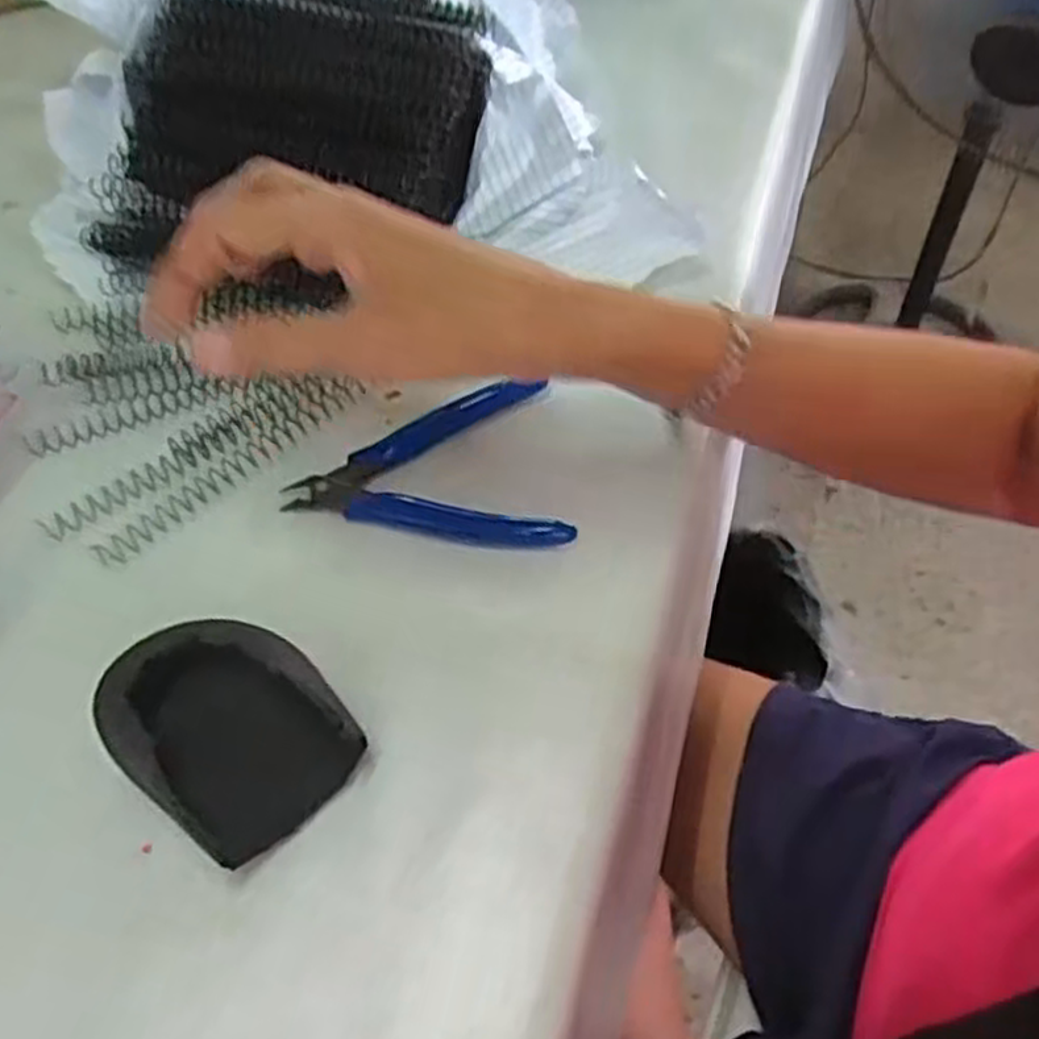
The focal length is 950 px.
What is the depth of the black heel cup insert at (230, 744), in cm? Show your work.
Endpoints: (136, 643), (313, 818)
Real size ≈ 8.7 cm
Apparent size = sqrt((313 - 136)^2 + (818 - 643)^2) = 249 px
Distance from the camera = focal length * real size / apparent size = 950 * 8.7 / 249 = 33.2 cm
